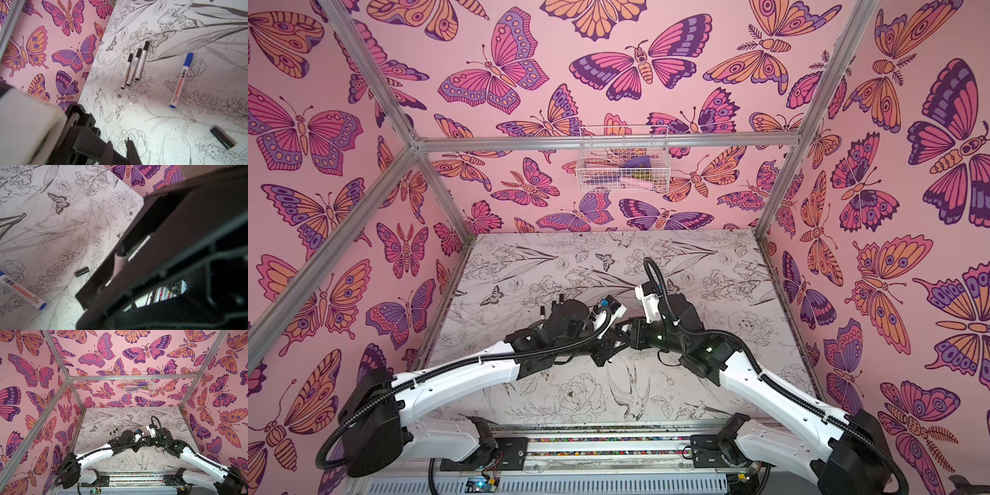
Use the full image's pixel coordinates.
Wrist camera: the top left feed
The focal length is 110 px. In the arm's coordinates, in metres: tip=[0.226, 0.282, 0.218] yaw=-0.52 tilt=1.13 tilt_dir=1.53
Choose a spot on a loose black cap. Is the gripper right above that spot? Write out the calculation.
Loose black cap: pixel (222, 140)
Spot straight below the gripper: (184, 144)
Offset right in the picture ≈ 0.065 m
Offset up in the picture ≈ 0.007 m
Picture right, in the arm's axes = (cos(yaw), sin(yaw)) = (cos(-0.52), sin(-0.52)) = (0.868, -0.497)
Picture up, in the arm's axes = (-sin(yaw), cos(yaw)) = (0.497, 0.868)
Move = offset right × picture right + offset up × picture up = 0.065 × (0.868, -0.497) + 0.007 × (0.497, 0.868) = (0.060, -0.026) m
New position = tip + move = (0.226, 0.282) + (0.060, -0.026) = (0.286, 0.256) m
Length of the move = √(0.060² + (-0.026)²) = 0.065 m
Lined up (within 0.02 m)? 0.065 ≥ 0.02, so no
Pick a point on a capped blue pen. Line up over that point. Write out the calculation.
Capped blue pen: pixel (181, 79)
Spot straight below the gripper: (184, 144)
Offset right in the picture ≈ 0.033 m (measured parallel to the ground, though from here the point appears left of the landing spot)
Offset up in the picture ≈ 0.134 m
Picture right, in the arm's axes = (cos(yaw), sin(yaw)) = (cos(-0.52), sin(-0.52)) = (0.868, -0.497)
Picture up, in the arm's axes = (-sin(yaw), cos(yaw)) = (0.497, 0.868)
Move = offset right × picture right + offset up × picture up = 0.033 × (0.868, -0.497) + 0.134 × (0.497, 0.868) = (0.095, 0.100) m
New position = tip + move = (0.226, 0.282) + (0.095, 0.100) = (0.321, 0.382) m
Length of the move = √(0.095² + 0.100²) = 0.138 m
Already lined up (within 0.02 m)? 0.138 ≥ 0.02, so no
